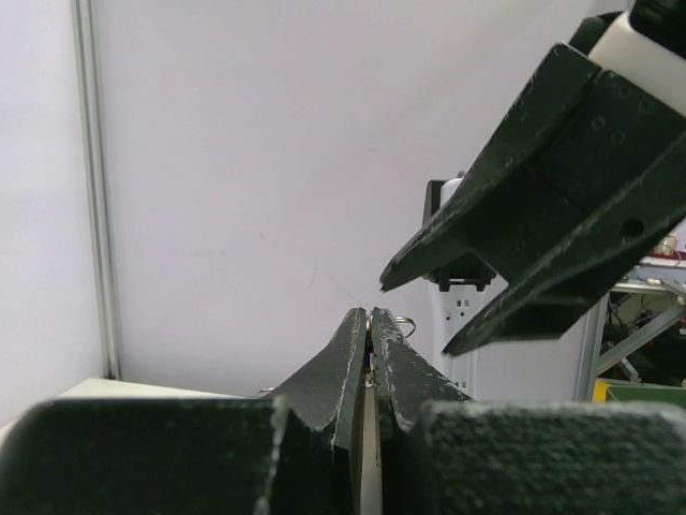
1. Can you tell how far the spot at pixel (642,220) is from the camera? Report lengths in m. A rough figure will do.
0.16 metres
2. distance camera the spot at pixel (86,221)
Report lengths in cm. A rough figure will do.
100 centimetres
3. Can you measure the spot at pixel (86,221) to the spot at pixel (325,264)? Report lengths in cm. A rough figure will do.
51 centimetres
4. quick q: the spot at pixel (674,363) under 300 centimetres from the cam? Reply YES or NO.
YES
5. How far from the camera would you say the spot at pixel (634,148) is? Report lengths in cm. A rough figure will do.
18 centimetres
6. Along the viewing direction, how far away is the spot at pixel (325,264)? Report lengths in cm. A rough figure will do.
93 centimetres
